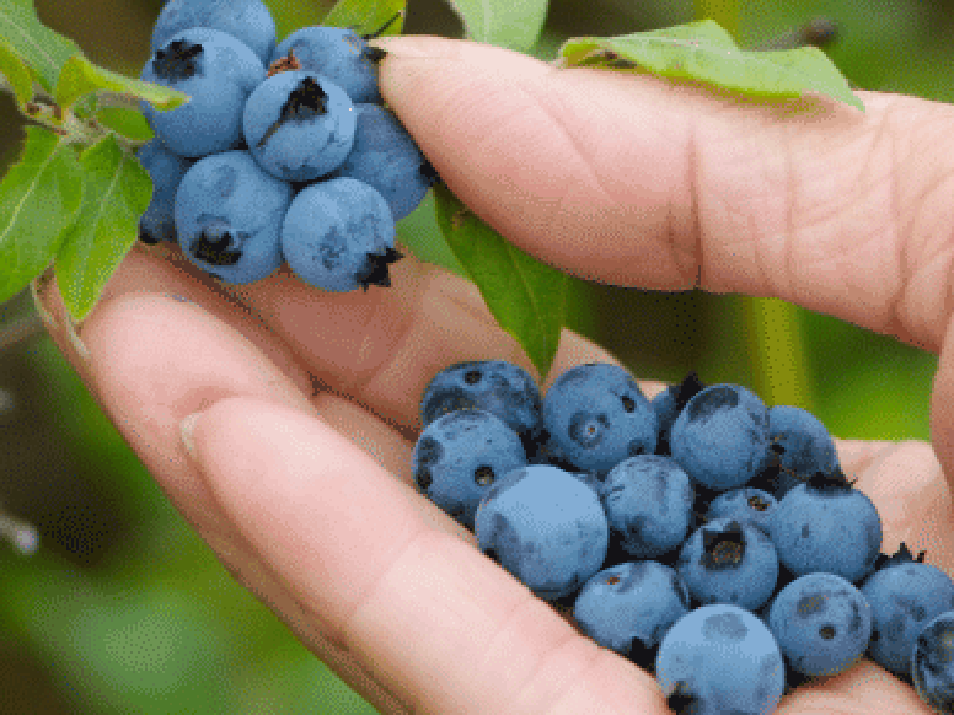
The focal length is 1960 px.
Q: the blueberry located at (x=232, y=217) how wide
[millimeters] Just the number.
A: 12
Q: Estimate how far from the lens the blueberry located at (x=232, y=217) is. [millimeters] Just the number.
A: 172
